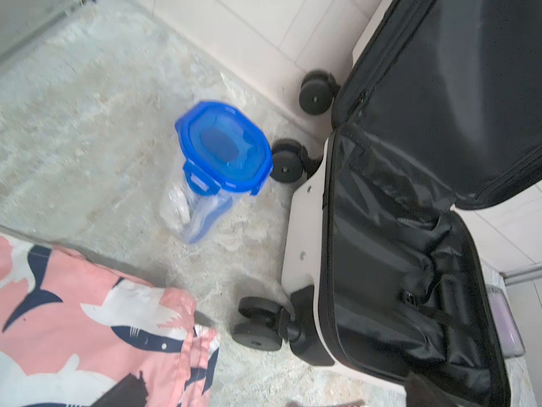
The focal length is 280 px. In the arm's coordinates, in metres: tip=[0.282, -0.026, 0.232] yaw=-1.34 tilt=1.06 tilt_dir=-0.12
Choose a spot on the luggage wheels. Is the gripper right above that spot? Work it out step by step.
Luggage wheels: pixel (259, 323)
Going straight down, the gripper lands at: (159, 392)
Gap right in the picture: about 0.093 m
Gap up in the picture: about 0.059 m
Picture right, in the arm's axes = (cos(yaw), sin(yaw)) = (cos(-1.34), sin(-1.34)) = (0.229, -0.973)
Picture up, in the arm's axes = (-sin(yaw), cos(yaw)) = (0.973, 0.229)
Move = gap right * picture right + gap up * picture up = 0.093 * (0.229, -0.973) + 0.059 * (0.973, 0.229) = (0.079, -0.077) m
New position = tip + move = (0.282, -0.026) + (0.079, -0.077) = (0.361, -0.103) m
Length of the move = sqrt(0.079^2 + (-0.077)^2) = 0.110 m
Lined up (within 0.02 m)? 0.110 >= 0.02, so no
